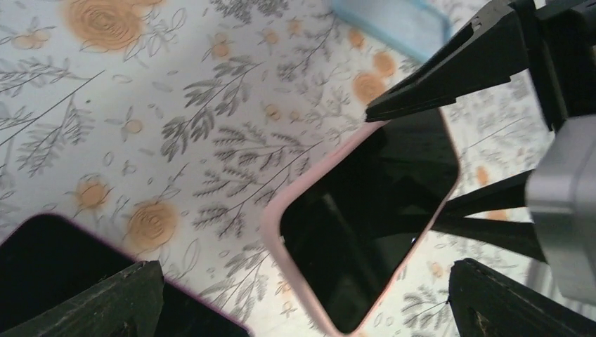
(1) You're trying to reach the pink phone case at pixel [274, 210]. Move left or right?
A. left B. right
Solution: A.
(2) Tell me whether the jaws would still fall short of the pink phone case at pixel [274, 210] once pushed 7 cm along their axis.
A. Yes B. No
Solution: B.
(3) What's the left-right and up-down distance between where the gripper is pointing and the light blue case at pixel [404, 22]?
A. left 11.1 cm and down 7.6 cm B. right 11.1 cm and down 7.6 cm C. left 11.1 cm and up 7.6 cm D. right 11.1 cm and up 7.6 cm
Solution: D.
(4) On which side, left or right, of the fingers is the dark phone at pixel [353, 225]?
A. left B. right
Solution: B.
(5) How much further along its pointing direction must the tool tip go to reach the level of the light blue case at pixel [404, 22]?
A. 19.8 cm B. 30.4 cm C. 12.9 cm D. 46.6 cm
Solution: B.
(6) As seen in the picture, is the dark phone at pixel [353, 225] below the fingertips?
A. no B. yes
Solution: A.
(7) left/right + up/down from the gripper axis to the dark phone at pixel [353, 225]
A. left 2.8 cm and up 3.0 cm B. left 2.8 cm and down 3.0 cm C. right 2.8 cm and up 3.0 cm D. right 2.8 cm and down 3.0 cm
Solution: D.
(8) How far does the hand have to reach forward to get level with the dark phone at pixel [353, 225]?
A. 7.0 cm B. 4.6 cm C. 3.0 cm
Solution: A.
